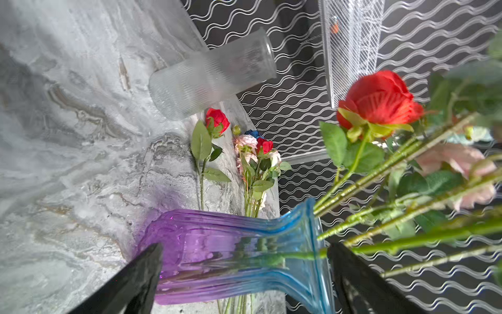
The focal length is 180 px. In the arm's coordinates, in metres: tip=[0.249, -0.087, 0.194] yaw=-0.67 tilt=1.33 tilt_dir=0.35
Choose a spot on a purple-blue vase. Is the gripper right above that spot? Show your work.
Purple-blue vase: at (229, 255)
Spot straight below the gripper: (57, 252)
Gap right in the image ~ 0.097 m
Gap up in the image ~ -0.003 m
Image right, in the arm's axes = (cos(yaw), sin(yaw)) = (cos(-0.67), sin(-0.67)) = (0.784, -0.621)
Image up, in the arm's axes = (-sin(yaw), cos(yaw)) = (0.621, 0.784)
Move = gap right * image right + gap up * image up = 0.097 * (0.784, -0.621) + (-0.003) * (0.621, 0.784) = (0.074, -0.063) m
New position = tip + move = (0.249, -0.087) + (0.074, -0.063) = (0.323, -0.150) m
Distance to move = sqrt(0.074**2 + (-0.063)**2) = 0.097 m
Lined up (within 0.02 m)? 0.097 >= 0.02, so no
